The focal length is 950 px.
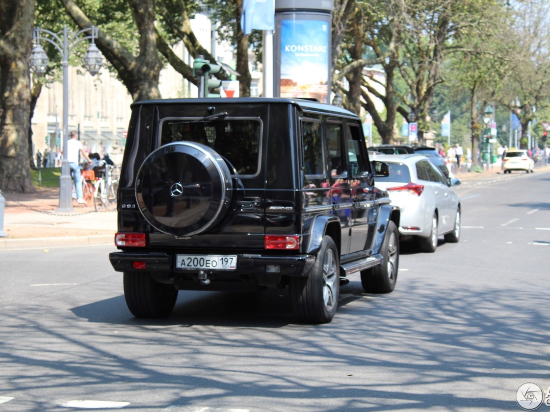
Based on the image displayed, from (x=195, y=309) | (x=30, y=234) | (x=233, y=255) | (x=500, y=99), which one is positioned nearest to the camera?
(x=233, y=255)

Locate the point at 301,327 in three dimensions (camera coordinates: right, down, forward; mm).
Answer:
(245, 1105, 8634)

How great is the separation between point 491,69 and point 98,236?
3032cm

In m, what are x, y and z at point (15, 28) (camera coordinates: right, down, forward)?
(-8.12, -5.57, 29.80)

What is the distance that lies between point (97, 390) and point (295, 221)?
2689mm

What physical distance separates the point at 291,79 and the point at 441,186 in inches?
347

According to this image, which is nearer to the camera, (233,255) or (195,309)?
(233,255)

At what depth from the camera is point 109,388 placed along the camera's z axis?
6.16m

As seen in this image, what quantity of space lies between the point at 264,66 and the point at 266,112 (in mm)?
13844

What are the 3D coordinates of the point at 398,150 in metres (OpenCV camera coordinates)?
(3.57, -1.61, 27.55)

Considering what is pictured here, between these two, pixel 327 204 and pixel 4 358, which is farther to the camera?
pixel 327 204

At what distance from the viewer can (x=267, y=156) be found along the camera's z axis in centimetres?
838

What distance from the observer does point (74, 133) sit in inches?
1023

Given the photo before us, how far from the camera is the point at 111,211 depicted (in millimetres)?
23995

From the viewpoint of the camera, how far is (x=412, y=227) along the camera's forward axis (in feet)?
48.5

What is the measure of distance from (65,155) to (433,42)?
1876cm

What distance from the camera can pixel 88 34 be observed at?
3589cm

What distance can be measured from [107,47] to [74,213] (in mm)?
4839

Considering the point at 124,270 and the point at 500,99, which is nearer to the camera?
the point at 124,270

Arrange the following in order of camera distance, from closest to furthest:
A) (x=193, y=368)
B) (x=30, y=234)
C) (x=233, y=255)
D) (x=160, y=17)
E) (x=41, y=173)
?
(x=193, y=368) < (x=233, y=255) < (x=30, y=234) < (x=160, y=17) < (x=41, y=173)

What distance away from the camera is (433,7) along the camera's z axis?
117 ft

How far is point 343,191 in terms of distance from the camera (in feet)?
31.1

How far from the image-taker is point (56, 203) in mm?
27070
